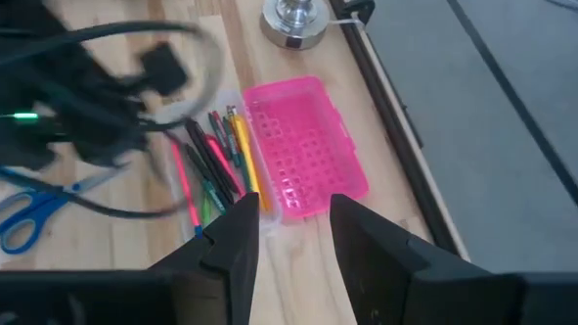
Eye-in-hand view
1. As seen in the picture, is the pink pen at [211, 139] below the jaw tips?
no
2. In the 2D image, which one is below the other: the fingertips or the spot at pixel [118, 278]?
the spot at pixel [118, 278]
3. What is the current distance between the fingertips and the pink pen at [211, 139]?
about 15.1 inches
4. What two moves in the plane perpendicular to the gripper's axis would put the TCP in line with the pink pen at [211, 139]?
3.7 inches to the left / 3.8 inches down
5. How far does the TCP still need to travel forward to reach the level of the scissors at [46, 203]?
about 10.8 inches
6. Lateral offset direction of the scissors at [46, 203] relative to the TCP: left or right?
left
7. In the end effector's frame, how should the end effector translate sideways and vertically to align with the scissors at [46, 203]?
12.0 inches to the left / 6.2 inches down
